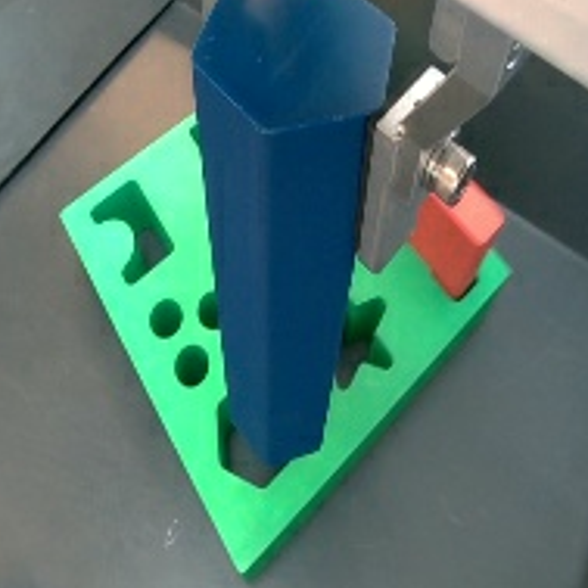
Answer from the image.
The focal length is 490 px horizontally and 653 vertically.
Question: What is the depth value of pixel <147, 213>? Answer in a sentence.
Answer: The depth is 0.376 meters.

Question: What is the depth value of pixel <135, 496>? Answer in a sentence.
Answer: The depth is 0.329 meters.

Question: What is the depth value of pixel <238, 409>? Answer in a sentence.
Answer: The depth is 0.207 meters.

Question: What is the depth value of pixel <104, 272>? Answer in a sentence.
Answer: The depth is 0.332 meters.

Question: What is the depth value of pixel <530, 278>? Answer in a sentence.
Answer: The depth is 0.389 meters.

